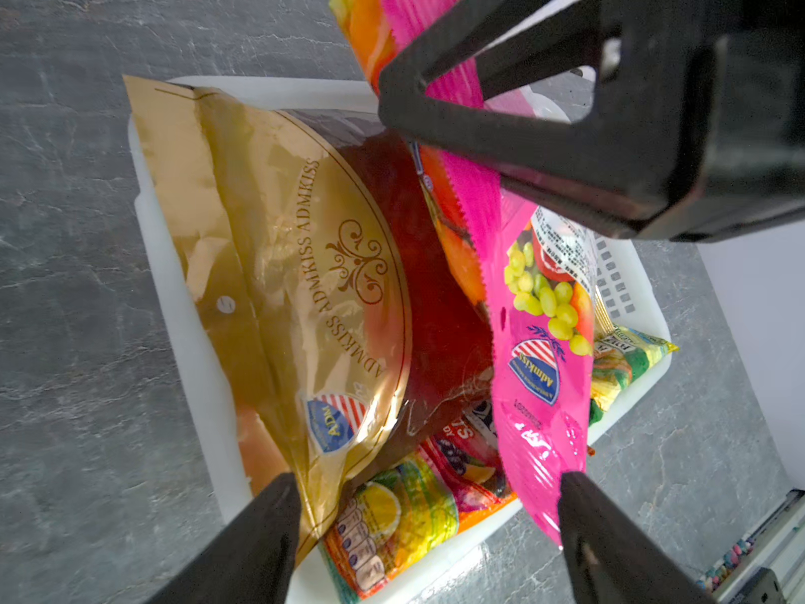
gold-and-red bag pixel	x=292, y=272
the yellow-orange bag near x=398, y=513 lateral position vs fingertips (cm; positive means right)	-1.2
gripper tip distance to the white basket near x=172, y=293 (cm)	13.1
